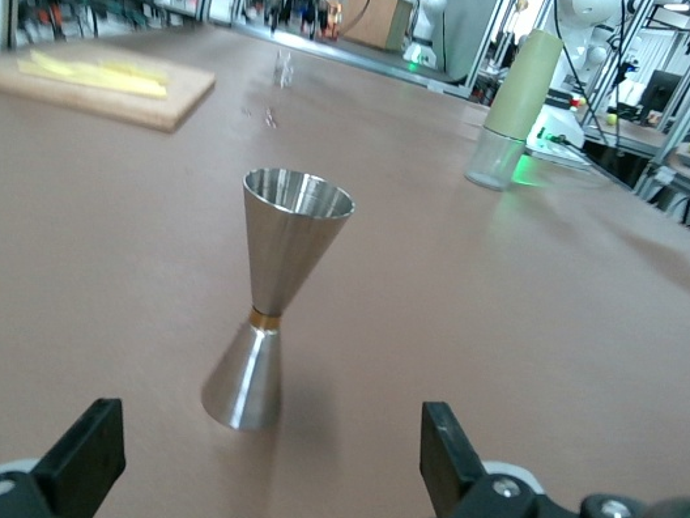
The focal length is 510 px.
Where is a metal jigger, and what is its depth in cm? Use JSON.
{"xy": [237, 383], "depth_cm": 24.0}
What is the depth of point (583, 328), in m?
0.433
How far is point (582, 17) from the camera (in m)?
0.932
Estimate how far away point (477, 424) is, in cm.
28.5
